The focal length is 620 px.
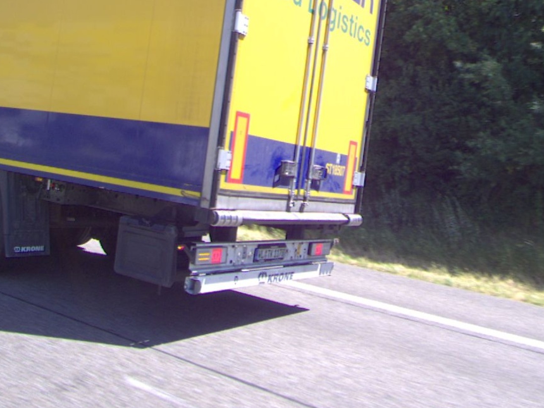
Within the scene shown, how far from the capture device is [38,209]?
6.22 metres

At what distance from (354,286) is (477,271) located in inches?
292

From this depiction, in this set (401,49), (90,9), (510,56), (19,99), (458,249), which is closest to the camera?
(401,49)

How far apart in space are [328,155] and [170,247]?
380 cm

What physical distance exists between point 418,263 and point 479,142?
10.1 feet

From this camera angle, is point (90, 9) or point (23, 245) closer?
point (90, 9)

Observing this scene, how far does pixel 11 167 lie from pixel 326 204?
3413 mm

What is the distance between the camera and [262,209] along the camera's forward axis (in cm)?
455

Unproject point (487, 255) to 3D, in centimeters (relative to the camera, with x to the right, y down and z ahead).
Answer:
(444, 102, 1273)

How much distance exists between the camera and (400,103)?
5.52m

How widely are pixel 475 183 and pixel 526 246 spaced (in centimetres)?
275

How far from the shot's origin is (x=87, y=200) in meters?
5.86

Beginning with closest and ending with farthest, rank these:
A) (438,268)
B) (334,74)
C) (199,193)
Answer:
(334,74)
(199,193)
(438,268)

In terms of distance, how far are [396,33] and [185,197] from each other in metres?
2.23

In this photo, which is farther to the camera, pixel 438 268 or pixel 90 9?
pixel 438 268

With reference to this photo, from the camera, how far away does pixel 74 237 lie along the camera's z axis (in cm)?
570

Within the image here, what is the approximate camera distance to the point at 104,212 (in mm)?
5978

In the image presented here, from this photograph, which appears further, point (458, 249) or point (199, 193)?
point (458, 249)

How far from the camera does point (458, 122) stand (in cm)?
1483

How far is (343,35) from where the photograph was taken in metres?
4.13

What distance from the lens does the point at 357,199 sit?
16.5 ft

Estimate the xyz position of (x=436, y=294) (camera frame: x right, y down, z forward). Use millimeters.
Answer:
(2458, 1291, 9237)

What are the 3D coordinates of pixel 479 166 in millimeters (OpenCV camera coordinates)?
(4747, -837, 14048)
